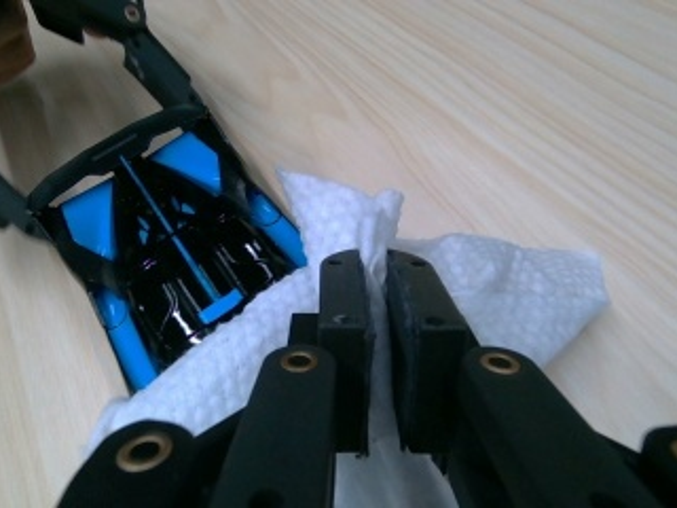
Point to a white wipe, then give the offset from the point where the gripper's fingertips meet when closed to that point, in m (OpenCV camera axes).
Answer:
[513,286], offset (0.034, 0.001, -0.009)

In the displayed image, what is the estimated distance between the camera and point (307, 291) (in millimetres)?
97

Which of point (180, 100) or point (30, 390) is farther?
point (180, 100)

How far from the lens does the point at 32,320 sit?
0.527 ft

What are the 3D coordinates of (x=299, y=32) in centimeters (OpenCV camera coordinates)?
(-2.0, -11.4, 23.7)

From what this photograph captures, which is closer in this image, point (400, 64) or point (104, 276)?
point (104, 276)

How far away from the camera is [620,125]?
173mm

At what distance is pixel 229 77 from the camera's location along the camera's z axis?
22.4cm

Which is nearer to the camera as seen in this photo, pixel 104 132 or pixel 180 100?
pixel 180 100

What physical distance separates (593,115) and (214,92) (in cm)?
16.4

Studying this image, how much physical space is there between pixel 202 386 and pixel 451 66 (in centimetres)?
17.7

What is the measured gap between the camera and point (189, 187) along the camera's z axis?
0.498 ft

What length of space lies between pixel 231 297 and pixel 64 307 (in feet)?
0.25

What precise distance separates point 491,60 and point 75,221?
7.08 inches

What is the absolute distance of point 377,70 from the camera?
0.691 ft

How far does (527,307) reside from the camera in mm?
103

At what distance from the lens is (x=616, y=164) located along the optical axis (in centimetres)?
16.5

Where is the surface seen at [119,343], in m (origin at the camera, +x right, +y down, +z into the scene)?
(-0.063, 0.026, 0.129)
